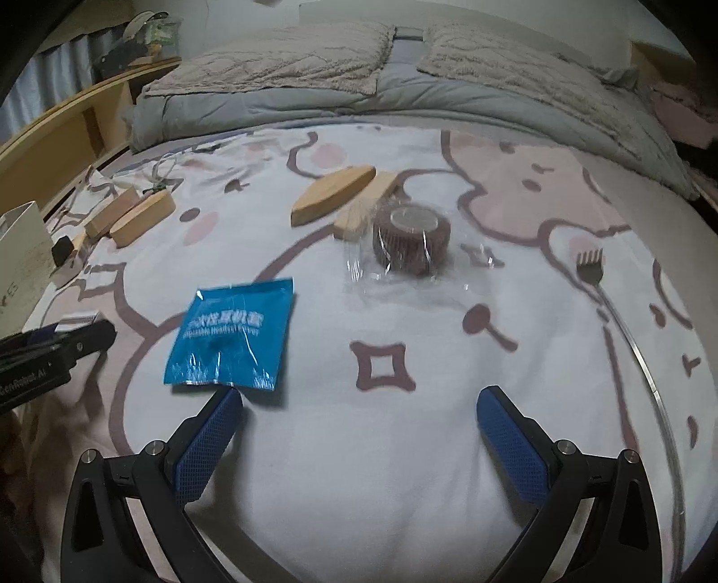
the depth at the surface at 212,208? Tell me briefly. Measured from the camera, the surface at 212,208 is 0.228 m away.
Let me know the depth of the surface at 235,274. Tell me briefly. Along the camera's viewing axis, the surface at 235,274 is 0.166 m out.
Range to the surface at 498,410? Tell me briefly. The surface at 498,410 is at a depth of 0.088 m.
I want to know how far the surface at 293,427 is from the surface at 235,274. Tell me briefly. The real-world distance between the surface at 293,427 and the surface at 235,274 is approximately 0.108 m.
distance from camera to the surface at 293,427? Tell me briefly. The camera is separated from the surface at 293,427 by 0.105 m.
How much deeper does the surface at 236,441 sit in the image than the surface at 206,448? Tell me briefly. In this image, the surface at 236,441 is behind the surface at 206,448 by roughly 0.027 m.
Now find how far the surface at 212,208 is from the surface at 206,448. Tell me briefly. The estimated distance from the surface at 212,208 to the surface at 206,448 is 0.231 m.
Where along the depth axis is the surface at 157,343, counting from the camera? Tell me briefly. The z-distance from the camera to the surface at 157,343 is 0.131 m.
